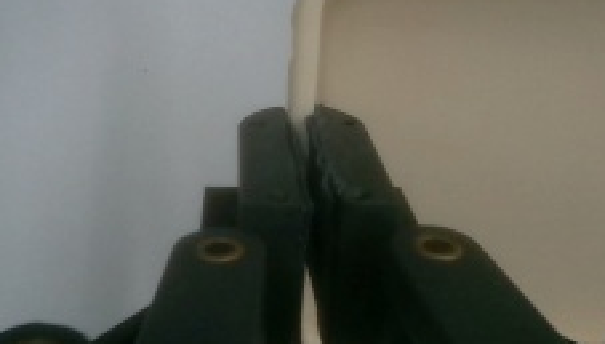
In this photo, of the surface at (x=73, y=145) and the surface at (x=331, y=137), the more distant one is the surface at (x=73, y=145).
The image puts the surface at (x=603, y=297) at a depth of 11.1 cm.
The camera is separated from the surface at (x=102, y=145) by 17.6 cm.
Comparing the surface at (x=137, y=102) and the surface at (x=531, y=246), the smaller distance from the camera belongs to the surface at (x=531, y=246).
